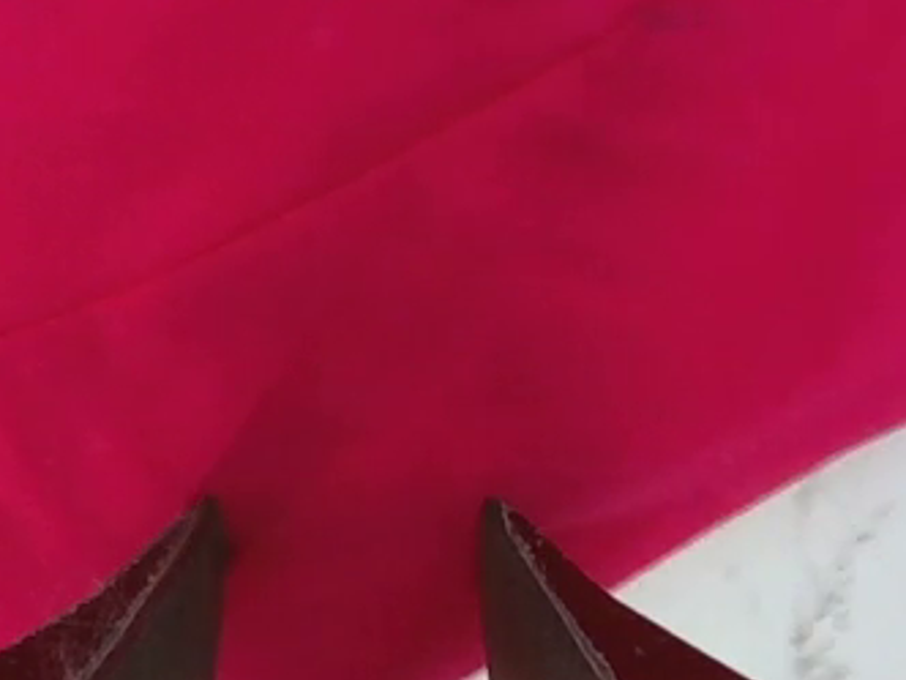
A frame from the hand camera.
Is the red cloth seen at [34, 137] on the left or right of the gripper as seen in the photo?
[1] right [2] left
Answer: 2
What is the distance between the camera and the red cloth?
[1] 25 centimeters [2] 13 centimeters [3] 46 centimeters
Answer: 2
